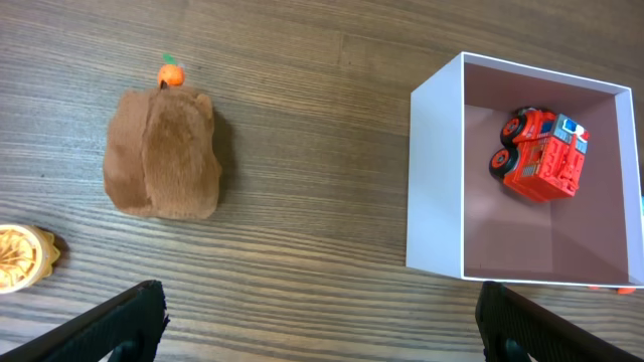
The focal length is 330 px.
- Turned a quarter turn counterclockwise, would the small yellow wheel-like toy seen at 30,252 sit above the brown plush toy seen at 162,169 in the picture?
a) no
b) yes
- a
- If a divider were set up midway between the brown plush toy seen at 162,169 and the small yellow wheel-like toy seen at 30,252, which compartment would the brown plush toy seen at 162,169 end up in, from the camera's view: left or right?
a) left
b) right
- b
